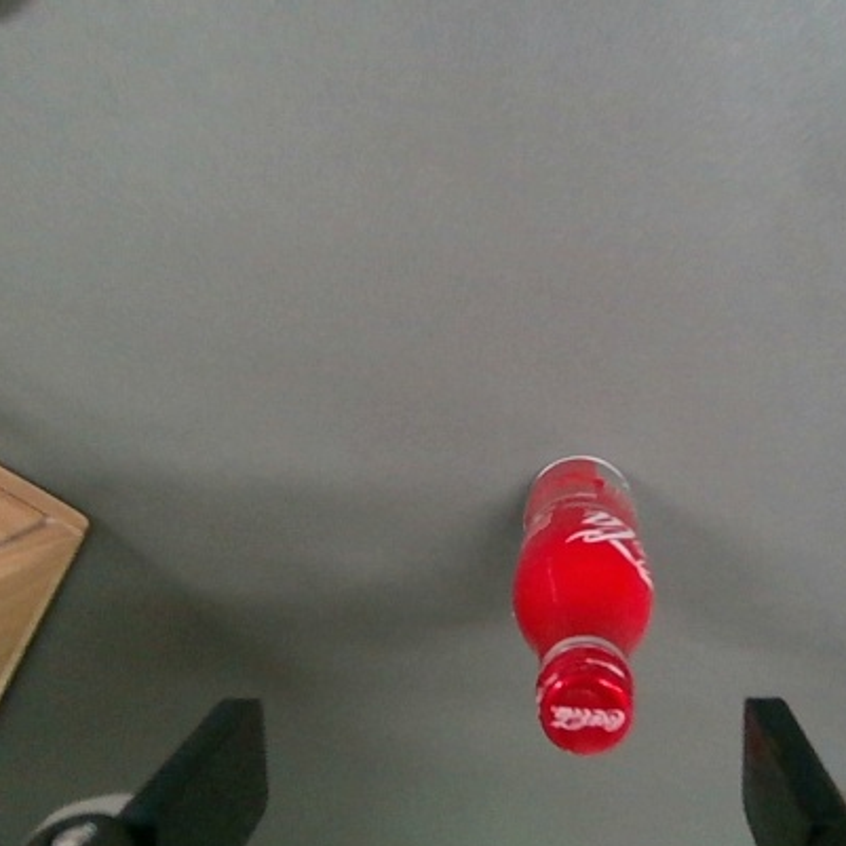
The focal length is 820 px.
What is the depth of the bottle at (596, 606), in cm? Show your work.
Real size ≈ 4.6 cm
Endpoints: (514, 595), (648, 614)
Size in the image = √((648 − 514)² + (614 − 595)²) = 135 px
Depth = focal length × real size / size in the image = 820 × 4.6 / 135 = 27.9 cm
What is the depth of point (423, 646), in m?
0.413
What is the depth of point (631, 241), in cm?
36.8
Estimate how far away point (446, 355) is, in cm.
37.9
